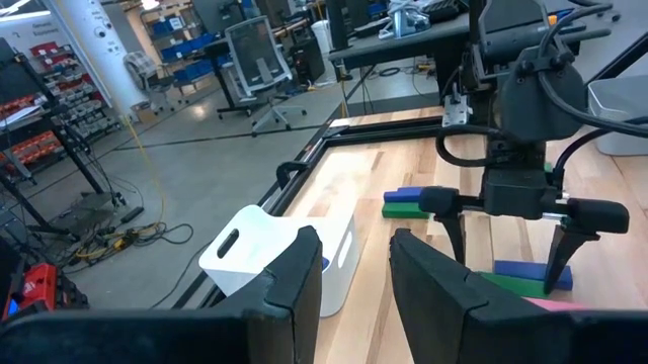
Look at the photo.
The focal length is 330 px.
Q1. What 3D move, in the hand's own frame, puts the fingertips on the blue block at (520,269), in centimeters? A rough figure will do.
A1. 21 to the right; 16 down; 22 forward

